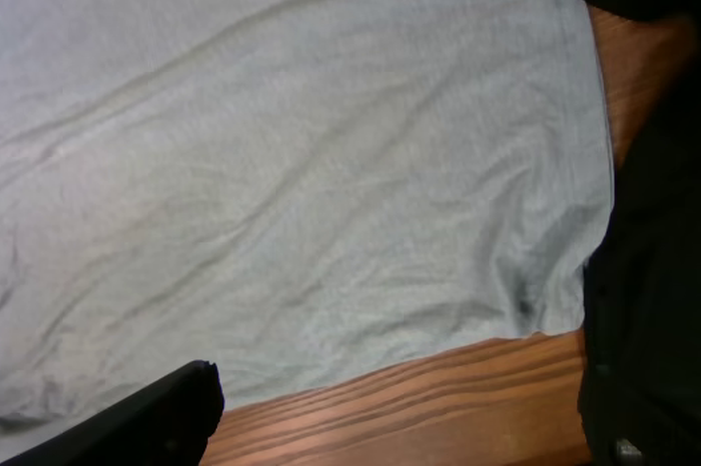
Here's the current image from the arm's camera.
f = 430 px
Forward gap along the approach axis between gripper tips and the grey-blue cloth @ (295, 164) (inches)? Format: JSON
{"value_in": 8.4}
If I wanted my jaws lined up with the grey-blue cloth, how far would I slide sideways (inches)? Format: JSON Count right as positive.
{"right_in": -2.9}
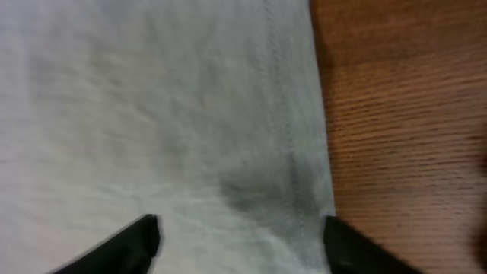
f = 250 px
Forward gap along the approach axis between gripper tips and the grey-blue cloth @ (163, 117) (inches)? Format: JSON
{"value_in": 1.4}
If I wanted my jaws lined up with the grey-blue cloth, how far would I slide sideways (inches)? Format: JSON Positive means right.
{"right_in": -1.4}
